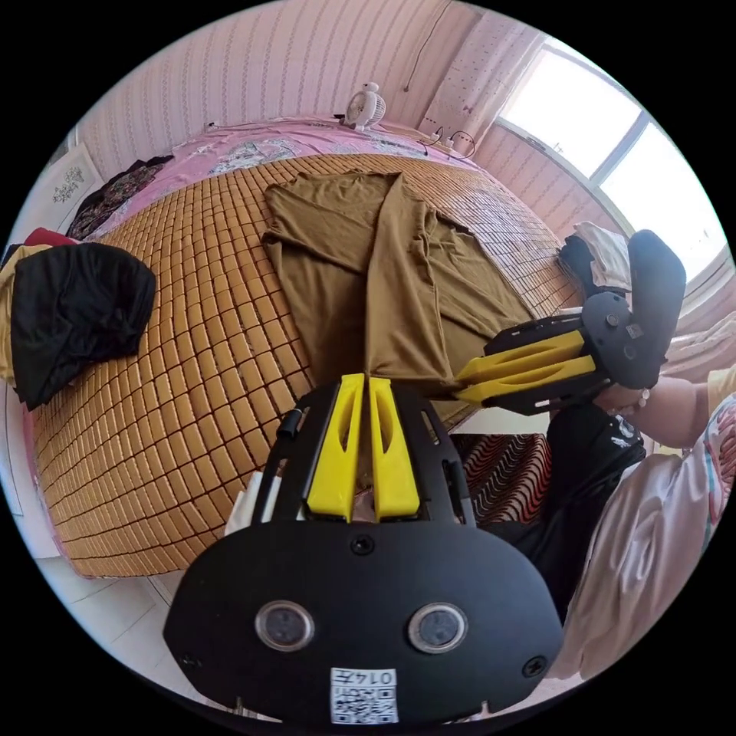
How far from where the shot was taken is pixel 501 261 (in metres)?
0.46

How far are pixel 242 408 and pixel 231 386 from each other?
3.1 centimetres

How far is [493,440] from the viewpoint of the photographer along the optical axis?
45.3 centimetres

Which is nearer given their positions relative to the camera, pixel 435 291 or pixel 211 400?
pixel 211 400

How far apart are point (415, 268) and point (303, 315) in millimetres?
218

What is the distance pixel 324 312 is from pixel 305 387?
10.9cm

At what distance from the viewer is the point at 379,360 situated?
11.19 inches

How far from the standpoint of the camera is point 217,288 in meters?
0.26

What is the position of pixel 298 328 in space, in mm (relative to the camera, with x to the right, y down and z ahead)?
(-97, -61, 272)

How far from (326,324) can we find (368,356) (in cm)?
7.3

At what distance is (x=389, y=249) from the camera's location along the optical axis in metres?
0.36

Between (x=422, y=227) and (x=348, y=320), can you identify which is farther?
(x=422, y=227)

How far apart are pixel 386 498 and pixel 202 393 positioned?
26.5 centimetres

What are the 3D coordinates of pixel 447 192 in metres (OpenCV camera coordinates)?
(0.251, -0.605, 0.540)

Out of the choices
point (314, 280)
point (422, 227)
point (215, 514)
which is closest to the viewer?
point (215, 514)

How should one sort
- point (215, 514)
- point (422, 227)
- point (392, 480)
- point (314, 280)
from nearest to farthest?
point (392, 480)
point (215, 514)
point (314, 280)
point (422, 227)

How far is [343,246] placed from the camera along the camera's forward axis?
1.110 ft

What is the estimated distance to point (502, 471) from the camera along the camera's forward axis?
0.36 meters

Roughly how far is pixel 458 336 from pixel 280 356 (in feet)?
0.90

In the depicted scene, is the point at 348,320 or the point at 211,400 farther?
the point at 348,320

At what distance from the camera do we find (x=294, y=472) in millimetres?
67

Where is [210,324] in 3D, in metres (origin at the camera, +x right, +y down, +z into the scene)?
(-0.222, -0.068, 0.242)

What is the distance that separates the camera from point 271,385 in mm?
242
